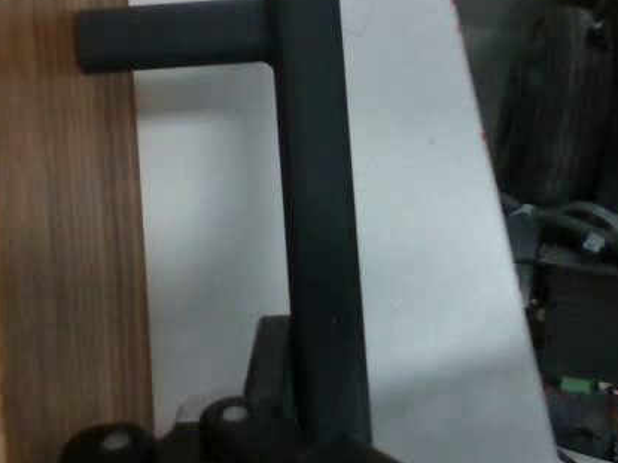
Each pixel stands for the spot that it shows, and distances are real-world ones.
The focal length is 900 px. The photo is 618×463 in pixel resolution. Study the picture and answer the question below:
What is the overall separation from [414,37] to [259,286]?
82 mm

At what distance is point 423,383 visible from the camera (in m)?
0.244

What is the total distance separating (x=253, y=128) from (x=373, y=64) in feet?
0.124

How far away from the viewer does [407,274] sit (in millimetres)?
247

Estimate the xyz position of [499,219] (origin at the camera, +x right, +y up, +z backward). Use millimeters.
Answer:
(53, 3, -246)

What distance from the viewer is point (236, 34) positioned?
0.185 m

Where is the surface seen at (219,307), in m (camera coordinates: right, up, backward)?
(-0.024, -0.021, -0.248)

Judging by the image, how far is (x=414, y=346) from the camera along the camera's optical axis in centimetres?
24.5

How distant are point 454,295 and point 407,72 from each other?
0.209 feet

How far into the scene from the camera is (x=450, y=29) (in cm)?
25.1

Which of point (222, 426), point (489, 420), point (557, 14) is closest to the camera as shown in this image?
point (222, 426)

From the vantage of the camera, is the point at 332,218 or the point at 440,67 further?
the point at 440,67

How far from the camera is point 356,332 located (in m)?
0.174

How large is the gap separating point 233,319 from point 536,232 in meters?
0.468

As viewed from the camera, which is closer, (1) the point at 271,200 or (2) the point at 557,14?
(1) the point at 271,200

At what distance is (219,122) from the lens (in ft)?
0.826

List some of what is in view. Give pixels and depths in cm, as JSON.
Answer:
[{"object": "handle", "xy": [313, 168], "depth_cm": 17.6}]

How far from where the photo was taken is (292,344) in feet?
0.563
